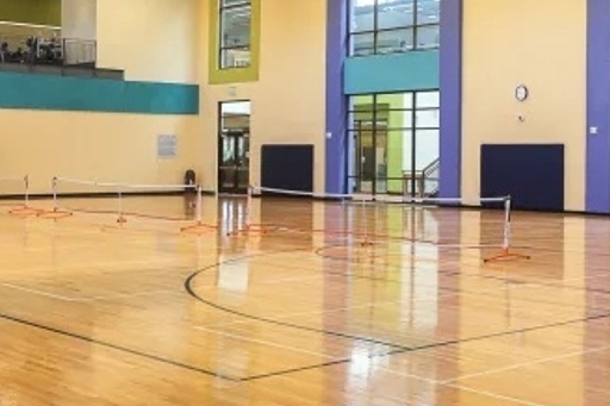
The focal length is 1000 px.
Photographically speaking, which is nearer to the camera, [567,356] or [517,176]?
[567,356]

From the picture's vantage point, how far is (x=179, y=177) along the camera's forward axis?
120 ft

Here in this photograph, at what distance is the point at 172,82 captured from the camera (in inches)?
1425

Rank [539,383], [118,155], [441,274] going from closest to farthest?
1. [539,383]
2. [441,274]
3. [118,155]

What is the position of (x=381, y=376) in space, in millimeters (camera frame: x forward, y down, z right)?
(7223, 1221, 554)

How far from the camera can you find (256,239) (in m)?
18.0

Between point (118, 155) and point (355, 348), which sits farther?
point (118, 155)

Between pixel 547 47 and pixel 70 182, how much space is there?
16.4 metres

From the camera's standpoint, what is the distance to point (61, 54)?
34.4 m

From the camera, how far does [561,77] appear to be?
2473 centimetres

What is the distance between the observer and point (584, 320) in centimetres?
943

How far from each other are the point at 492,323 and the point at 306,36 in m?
23.8

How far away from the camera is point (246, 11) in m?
35.1

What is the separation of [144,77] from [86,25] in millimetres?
2638

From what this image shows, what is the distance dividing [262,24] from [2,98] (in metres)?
8.55

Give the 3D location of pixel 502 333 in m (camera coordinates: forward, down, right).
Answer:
(8.79, 1.15, 1.73)

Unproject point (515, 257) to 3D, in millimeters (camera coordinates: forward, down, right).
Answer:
(15000, 830, 3175)

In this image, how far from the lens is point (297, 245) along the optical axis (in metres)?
17.0

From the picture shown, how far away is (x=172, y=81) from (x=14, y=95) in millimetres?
5803

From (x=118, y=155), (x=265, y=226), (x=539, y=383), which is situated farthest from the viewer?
(x=118, y=155)

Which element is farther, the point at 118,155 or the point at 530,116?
the point at 118,155

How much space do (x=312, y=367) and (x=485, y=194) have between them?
770 inches

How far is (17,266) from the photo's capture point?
14.2 meters
